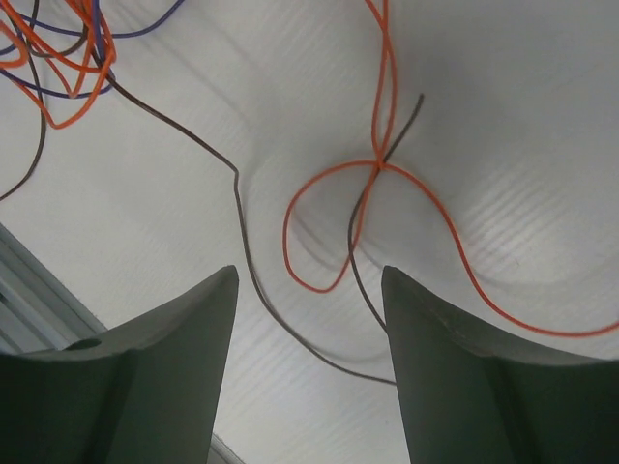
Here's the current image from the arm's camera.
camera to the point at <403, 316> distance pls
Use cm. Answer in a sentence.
The distance between the lens and the point at <403, 316> is 11.7 cm.
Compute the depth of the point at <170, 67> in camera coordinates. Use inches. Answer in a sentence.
Measured from the camera, the point at <170, 67> is 7.0 in away.
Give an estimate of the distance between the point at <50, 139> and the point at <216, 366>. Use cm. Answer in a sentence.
The point at <216, 366> lies at a distance from the point at <50, 139> of about 17.3 cm.
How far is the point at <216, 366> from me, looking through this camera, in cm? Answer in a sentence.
The point at <216, 366> is at a depth of 11.9 cm.
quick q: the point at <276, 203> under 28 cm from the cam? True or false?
true
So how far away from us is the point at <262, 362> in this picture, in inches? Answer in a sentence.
Seen from the camera, the point at <262, 362> lies at a depth of 8.6 in.
